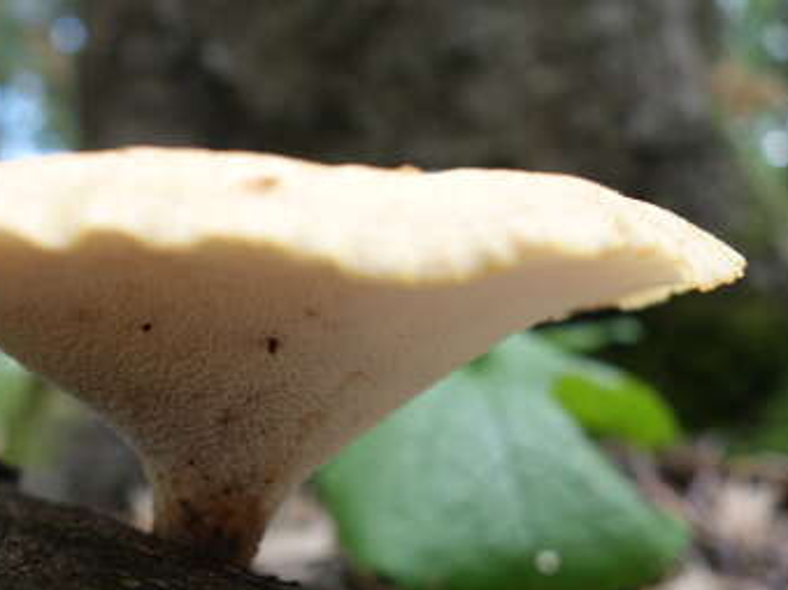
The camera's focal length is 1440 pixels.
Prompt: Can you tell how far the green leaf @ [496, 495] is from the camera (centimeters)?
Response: Somewhere near 17.7 centimeters.

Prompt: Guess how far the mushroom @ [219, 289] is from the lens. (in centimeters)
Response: Looks like 10.4 centimeters.

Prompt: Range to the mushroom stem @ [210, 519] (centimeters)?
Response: 13.0 centimeters from the camera.

